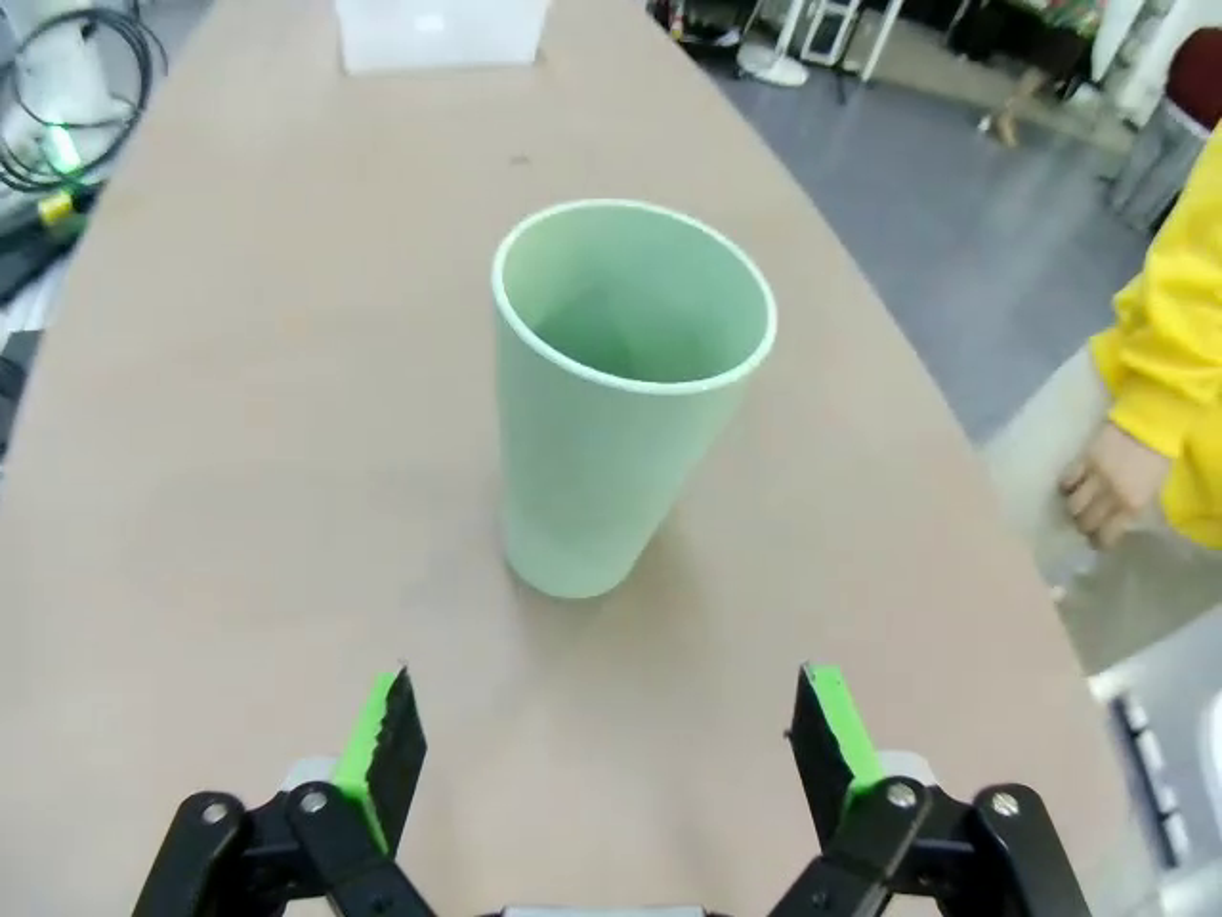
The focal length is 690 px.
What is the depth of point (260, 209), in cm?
43.5
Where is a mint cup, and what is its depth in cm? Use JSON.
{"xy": [634, 316], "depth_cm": 26.0}
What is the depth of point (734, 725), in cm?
29.6
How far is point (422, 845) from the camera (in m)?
0.244
